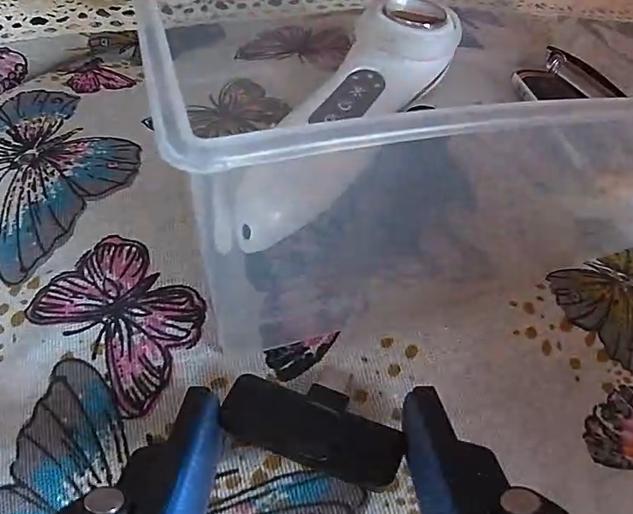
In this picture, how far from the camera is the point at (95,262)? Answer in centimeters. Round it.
15cm
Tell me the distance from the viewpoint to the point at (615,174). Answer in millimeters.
124mm
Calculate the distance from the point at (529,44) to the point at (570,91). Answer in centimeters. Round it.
7cm
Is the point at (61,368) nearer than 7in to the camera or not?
yep
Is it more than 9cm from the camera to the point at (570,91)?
yep
